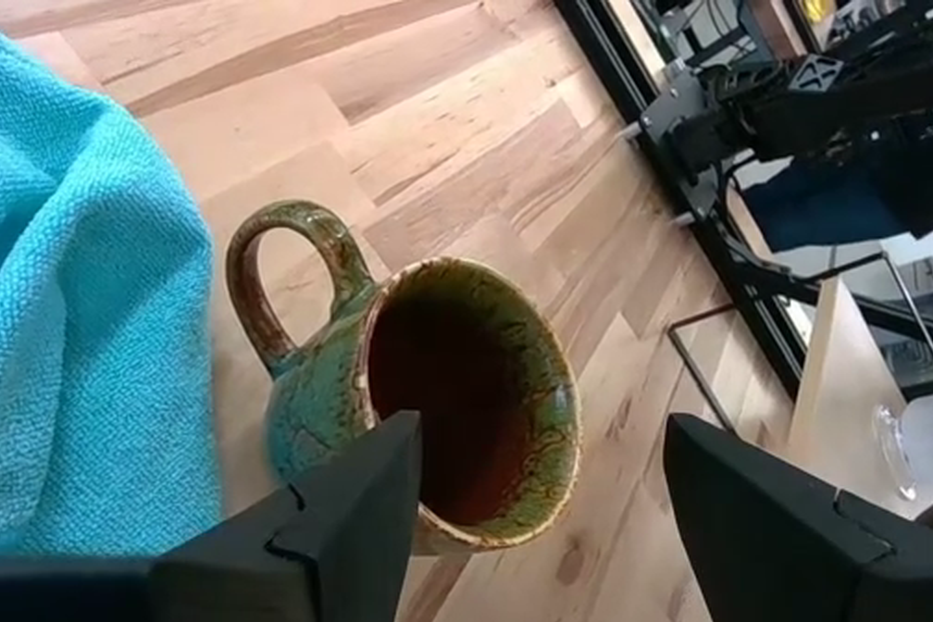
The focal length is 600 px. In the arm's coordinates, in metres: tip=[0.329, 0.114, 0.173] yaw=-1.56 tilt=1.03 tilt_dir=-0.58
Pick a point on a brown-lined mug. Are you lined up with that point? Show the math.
Brown-lined mug: pixel (435, 343)
Where the gripper would land if lowered vertically: (199, 538)
Error right in the image ≈ 0.058 m
Error up in the image ≈ 0.079 m
Image right, in the arm's axes = (cos(yaw), sin(yaw)) = (cos(-1.56), sin(-1.56)) = (0.011, -1.000)
Image up, in the arm's axes = (-sin(yaw), cos(yaw)) = (1.000, 0.011)
Move = error right × image right + error up × image up = 0.058 × (0.011, -1.000) + 0.079 × (1.000, 0.011) = (0.080, -0.057) m
New position = tip + move = (0.329, 0.114) + (0.080, -0.057) = (0.409, 0.057) m
Distance to move = √(0.080² + (-0.057)²) = 0.098 m
Lined up (within 0.02 m)? 0.098 ≥ 0.02, so no
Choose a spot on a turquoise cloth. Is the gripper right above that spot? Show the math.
Turquoise cloth: pixel (62, 456)
Where the gripper would land if lowered vertically: (199, 538)
Error right in the image ≈ -0.055 m
Error up in the image ≈ 0.020 m
Image right, in the arm's axes = (cos(yaw), sin(yaw)) = (cos(-1.56), sin(-1.56)) = (0.011, -1.000)
Image up, in the arm's axes = (-sin(yaw), cos(yaw)) = (1.000, 0.011)
Move = error right × image right + error up × image up = -0.055 × (0.011, -1.000) + 0.020 × (1.000, 0.011) = (0.019, 0.055) m
New position = tip + move = (0.329, 0.114) + (0.019, 0.055) = (0.348, 0.169) m
Distance to move = √(0.019² + 0.055²) = 0.058 m
Lined up (within 0.02 m)? 0.058 ≥ 0.02, so no
